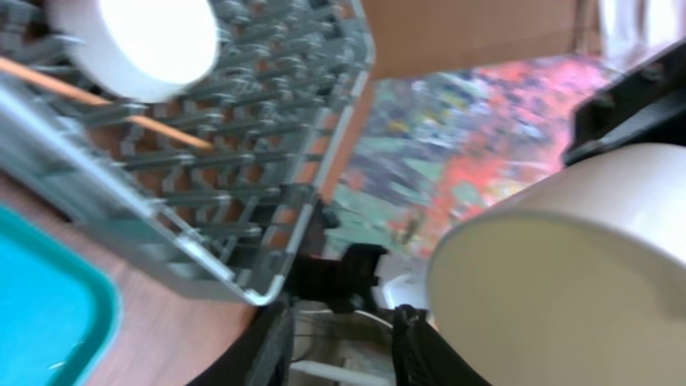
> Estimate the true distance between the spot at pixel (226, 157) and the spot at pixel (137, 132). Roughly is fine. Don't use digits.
Eight centimetres.
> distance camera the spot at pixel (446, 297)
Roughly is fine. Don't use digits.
Thirteen centimetres.
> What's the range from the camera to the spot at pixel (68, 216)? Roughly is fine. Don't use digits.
Twenty-nine centimetres.
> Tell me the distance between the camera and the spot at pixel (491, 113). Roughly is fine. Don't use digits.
Eighty-one centimetres.
